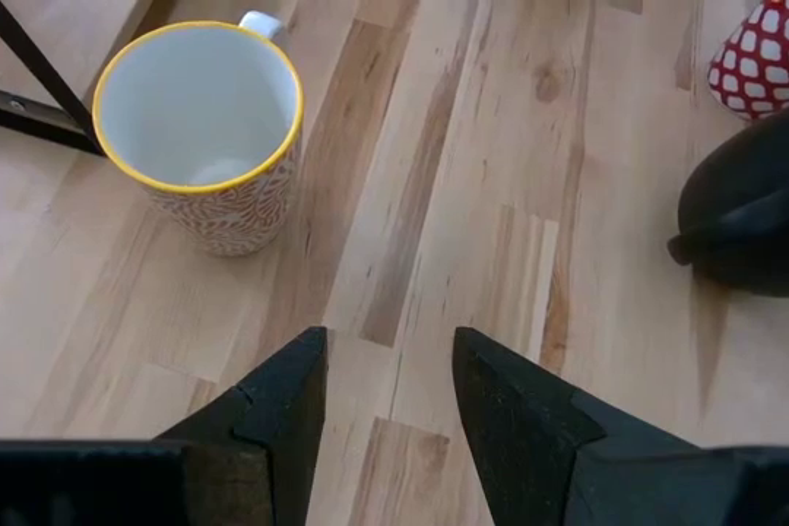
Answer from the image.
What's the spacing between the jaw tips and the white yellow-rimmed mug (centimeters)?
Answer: 18.7cm.
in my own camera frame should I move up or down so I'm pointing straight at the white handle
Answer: Up.
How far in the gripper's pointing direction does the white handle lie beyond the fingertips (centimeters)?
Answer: 15.4cm.
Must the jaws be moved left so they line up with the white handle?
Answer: Yes.
